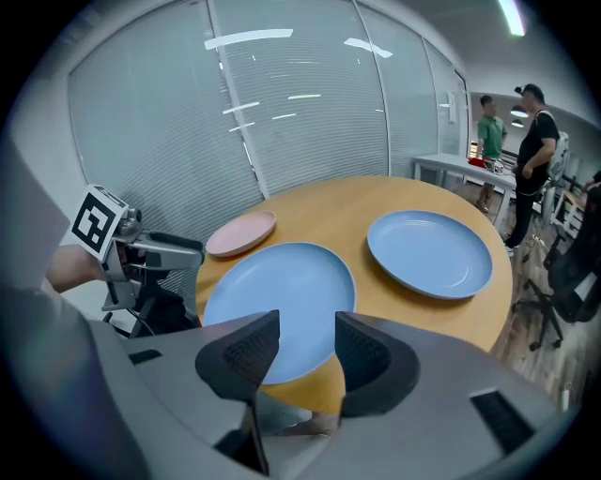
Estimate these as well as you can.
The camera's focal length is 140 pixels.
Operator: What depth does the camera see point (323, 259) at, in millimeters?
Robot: 283
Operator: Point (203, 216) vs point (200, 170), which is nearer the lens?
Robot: point (200, 170)
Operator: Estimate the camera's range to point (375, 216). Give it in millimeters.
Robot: 413
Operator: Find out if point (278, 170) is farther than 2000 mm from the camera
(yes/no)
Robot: No
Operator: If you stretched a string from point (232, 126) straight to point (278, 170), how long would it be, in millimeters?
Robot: 377
